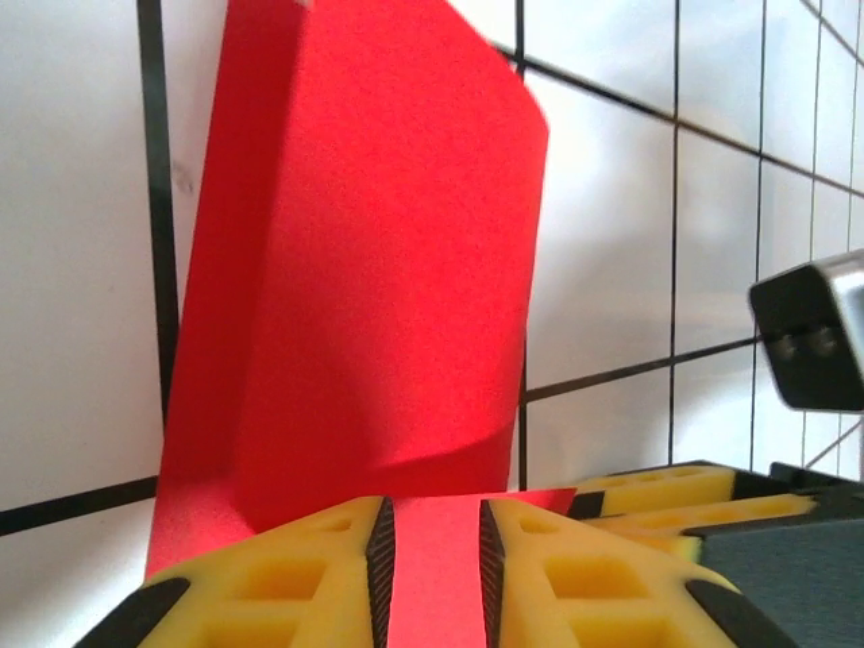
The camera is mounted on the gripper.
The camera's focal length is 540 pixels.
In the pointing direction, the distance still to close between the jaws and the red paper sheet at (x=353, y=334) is 32 mm.
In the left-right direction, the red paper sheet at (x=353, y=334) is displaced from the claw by 18 mm left.
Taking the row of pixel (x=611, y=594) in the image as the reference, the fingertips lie above it.
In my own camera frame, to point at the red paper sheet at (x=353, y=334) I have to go up.
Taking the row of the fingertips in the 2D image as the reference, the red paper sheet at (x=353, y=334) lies above it.
